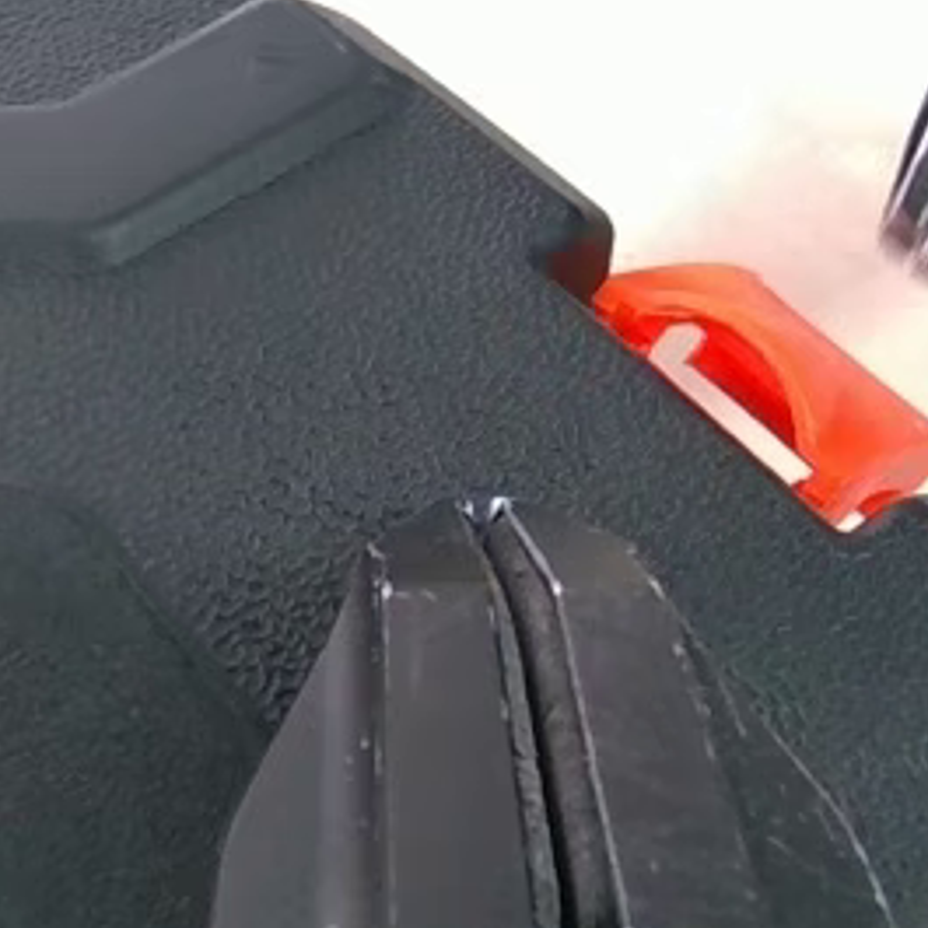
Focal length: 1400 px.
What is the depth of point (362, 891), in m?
0.06
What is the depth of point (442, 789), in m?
0.06
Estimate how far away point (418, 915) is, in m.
0.06
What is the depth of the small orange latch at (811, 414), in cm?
12.5
